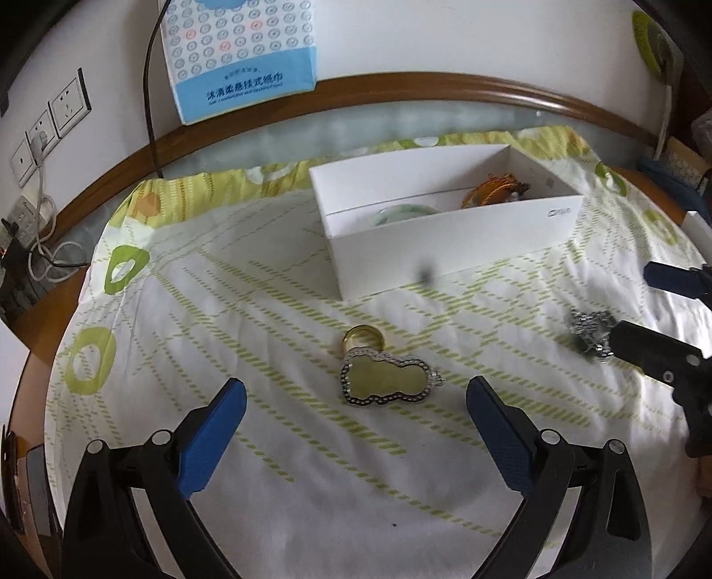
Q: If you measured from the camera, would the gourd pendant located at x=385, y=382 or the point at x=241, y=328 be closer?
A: the gourd pendant located at x=385, y=382
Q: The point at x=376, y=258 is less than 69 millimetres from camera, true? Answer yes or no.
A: no
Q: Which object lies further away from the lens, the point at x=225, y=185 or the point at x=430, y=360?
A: the point at x=225, y=185
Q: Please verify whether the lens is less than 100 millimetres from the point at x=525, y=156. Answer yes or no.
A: no
